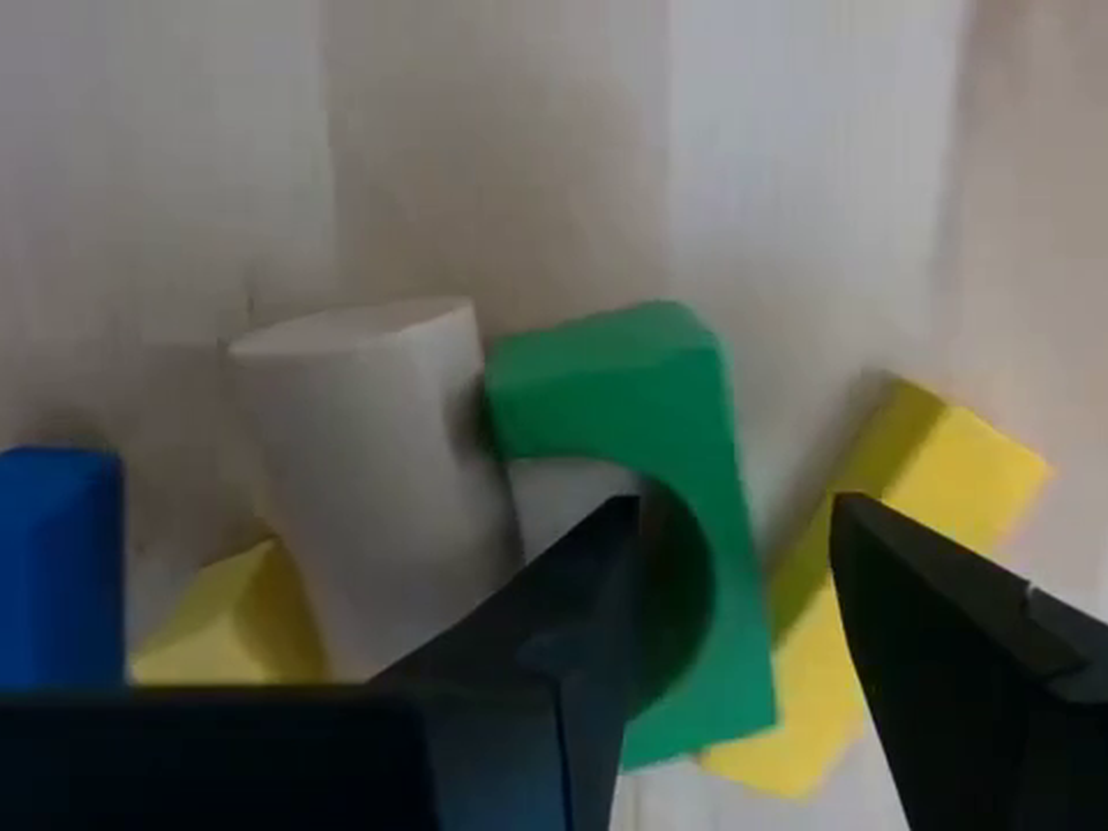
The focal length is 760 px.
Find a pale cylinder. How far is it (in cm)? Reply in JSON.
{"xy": [386, 497], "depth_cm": 9.1}
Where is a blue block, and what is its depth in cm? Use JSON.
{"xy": [21, 522], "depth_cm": 9.0}
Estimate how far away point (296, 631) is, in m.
0.11
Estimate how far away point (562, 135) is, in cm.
10.6
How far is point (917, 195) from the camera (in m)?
0.12
